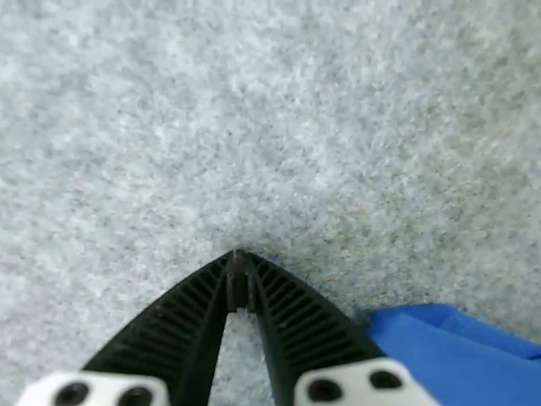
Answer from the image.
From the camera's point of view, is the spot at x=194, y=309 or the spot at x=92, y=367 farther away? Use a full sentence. Between the spot at x=92, y=367 and the spot at x=194, y=309, the greater distance from the camera belongs to the spot at x=194, y=309.
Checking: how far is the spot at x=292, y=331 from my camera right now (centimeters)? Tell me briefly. The depth at the spot at x=292, y=331 is 8.9 cm.
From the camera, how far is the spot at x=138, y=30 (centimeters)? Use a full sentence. The distance between the lens and the spot at x=138, y=30 is 12.4 cm.
